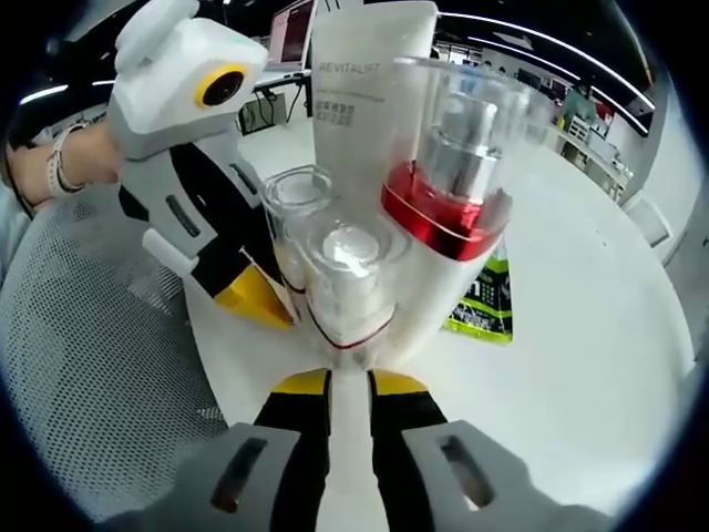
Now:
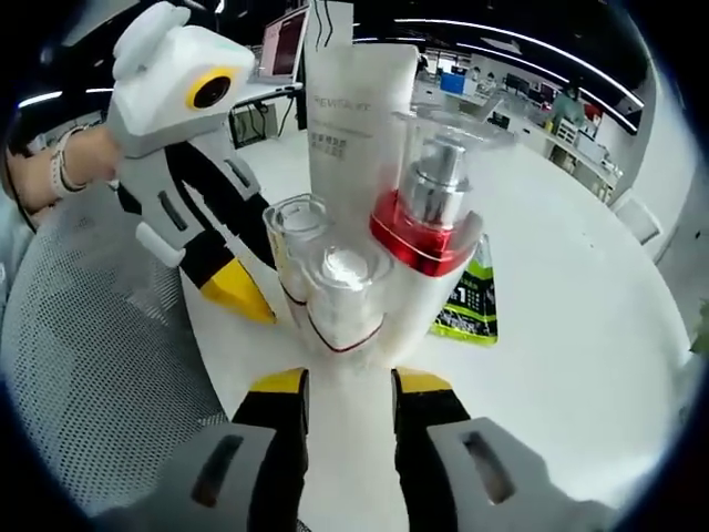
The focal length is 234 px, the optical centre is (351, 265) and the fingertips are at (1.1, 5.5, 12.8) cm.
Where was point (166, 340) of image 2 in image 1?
[164, 328]
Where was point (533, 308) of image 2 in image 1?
[548, 306]
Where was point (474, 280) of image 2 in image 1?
[489, 273]
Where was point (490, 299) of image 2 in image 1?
[505, 293]
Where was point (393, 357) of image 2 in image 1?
[404, 354]
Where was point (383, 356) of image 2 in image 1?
[393, 353]
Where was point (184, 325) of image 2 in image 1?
[183, 314]
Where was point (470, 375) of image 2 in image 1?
[483, 373]
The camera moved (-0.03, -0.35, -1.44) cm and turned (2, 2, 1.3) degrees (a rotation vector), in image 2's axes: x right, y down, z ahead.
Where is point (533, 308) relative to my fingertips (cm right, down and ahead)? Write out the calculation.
Same point in image 1: (548, 306)
Lens distortion: too large to triangulate
Estimated depth ~ 19.6 cm
Right of the camera ~ 19.9 cm
Down from the camera ~ 4.7 cm
From the fingertips = (right, down, depth) - fingertips = (19.9, 4.7, 19.6) - (1.1, 5.5, 12.8) = (18.8, -0.8, 6.8) cm
If I closed now, would that point be between the fingertips? no
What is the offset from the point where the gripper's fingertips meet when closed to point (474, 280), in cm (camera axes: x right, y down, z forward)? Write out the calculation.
Same point in image 1: (489, 273)
Lens distortion: too large to triangulate
Estimated depth ~ 21.8 cm
Right of the camera ~ 12.7 cm
Down from the camera ~ 1.6 cm
From the fingertips = (right, down, depth) - fingertips = (12.7, 1.6, 21.8) - (1.1, 5.5, 12.8) = (11.6, -3.9, 9.0) cm
If I closed now, would that point be between the fingertips? no
